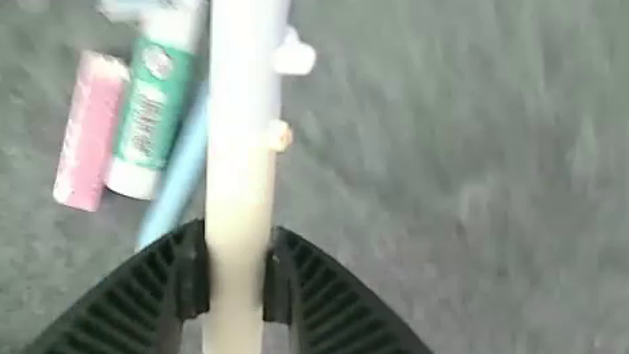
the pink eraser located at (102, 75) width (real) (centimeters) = 1.7
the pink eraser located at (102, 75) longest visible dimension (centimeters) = 5.9
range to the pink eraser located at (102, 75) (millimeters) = 229
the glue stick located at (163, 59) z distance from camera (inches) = 9.0
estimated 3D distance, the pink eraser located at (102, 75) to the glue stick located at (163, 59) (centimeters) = 2.4
